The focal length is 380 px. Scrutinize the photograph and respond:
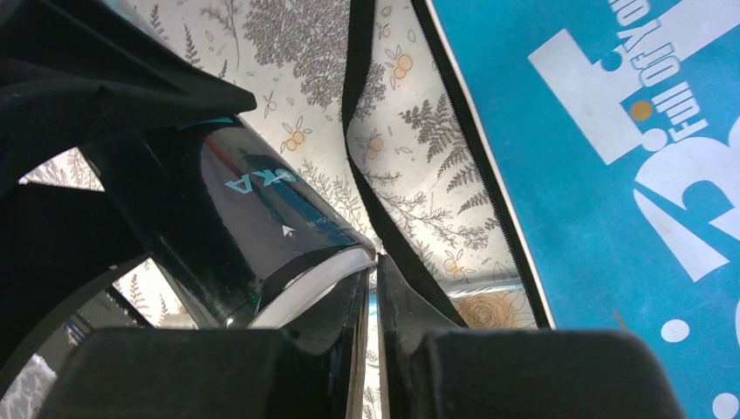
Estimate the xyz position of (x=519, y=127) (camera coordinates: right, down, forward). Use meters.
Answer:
(0.090, -0.053, 0.232)

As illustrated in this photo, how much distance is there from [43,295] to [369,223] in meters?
0.20

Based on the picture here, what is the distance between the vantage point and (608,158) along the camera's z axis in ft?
0.75

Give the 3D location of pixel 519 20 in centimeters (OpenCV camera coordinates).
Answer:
(8.8, -11.6, 22.4)

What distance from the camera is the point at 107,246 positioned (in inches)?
6.14

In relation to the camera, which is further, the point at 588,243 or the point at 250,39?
the point at 250,39

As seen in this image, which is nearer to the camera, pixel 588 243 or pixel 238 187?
pixel 238 187

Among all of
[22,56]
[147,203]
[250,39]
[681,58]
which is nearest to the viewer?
[22,56]

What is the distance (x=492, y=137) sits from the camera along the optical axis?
0.23 metres

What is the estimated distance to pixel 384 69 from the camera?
0.27 meters

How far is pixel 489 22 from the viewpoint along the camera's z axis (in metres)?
0.23

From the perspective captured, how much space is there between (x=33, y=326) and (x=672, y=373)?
0.33 m

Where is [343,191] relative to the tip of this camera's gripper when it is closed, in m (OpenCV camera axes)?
(-0.022, -0.035, 0.141)

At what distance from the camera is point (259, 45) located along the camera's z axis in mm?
282

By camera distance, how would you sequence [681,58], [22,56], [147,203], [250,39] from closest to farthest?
1. [22,56]
2. [147,203]
3. [681,58]
4. [250,39]

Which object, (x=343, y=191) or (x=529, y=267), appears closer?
(x=529, y=267)

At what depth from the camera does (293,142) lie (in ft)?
0.95

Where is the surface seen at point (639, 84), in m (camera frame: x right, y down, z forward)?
(0.155, -0.075, 0.217)

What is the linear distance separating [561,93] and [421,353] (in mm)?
238

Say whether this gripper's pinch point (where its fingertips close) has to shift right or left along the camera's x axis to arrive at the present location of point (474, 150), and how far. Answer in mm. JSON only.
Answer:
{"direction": "right", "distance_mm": 65}

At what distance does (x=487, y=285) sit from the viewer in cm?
28.2

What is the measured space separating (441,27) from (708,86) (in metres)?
0.15

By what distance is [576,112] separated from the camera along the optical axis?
0.745ft

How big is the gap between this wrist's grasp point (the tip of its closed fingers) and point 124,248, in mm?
106

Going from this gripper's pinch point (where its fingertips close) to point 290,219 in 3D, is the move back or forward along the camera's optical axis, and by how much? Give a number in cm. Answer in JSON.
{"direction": "back", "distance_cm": 2.3}

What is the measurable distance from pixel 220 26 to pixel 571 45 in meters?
0.25

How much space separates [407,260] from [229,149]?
0.17 m
